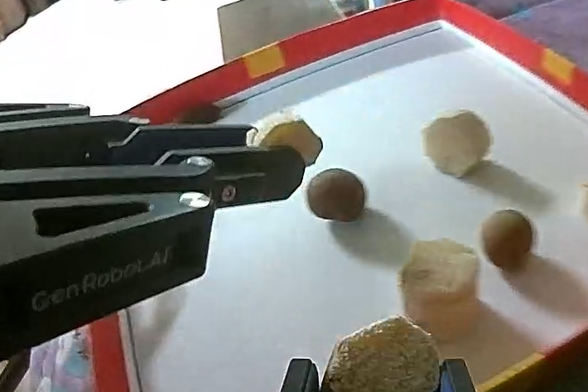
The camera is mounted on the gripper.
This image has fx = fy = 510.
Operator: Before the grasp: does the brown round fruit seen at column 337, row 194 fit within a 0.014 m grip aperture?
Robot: No
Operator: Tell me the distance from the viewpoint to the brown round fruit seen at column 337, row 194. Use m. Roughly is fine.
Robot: 0.21
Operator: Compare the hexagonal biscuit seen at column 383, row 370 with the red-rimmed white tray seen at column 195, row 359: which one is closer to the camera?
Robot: hexagonal biscuit
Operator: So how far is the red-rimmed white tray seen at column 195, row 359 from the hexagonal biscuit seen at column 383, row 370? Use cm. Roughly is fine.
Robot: 11
